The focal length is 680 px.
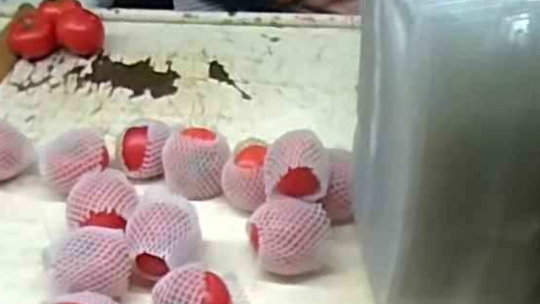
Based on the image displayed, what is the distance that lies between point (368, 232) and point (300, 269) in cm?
9.9

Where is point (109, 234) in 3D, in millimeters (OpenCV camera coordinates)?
(-173, 89, 726)

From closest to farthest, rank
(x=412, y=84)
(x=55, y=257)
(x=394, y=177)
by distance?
(x=412, y=84)
(x=394, y=177)
(x=55, y=257)

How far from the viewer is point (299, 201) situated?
0.740 m

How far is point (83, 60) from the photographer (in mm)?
1114

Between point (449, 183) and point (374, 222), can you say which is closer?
point (449, 183)

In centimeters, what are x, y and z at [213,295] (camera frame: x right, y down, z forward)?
(-5.4, 13.6, 64.4)

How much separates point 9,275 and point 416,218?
18.46 inches

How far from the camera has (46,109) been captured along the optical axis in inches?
39.88

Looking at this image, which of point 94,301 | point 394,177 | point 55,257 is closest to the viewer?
point 394,177

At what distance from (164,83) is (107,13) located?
23.5 cm

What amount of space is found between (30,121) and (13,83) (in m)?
0.106

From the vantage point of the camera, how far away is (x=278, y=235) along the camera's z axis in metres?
0.723

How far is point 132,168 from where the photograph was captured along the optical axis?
862mm

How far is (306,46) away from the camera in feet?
3.684

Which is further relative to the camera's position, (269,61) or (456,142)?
(269,61)

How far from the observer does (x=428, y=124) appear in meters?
0.507

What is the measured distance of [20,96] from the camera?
1039mm

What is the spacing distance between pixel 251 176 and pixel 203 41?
1.350ft

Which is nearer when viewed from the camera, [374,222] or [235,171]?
[374,222]

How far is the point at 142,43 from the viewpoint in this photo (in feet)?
3.730

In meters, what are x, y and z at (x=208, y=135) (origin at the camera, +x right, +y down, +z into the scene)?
(-0.076, -0.020, 0.841)

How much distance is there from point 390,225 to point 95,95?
0.599 m
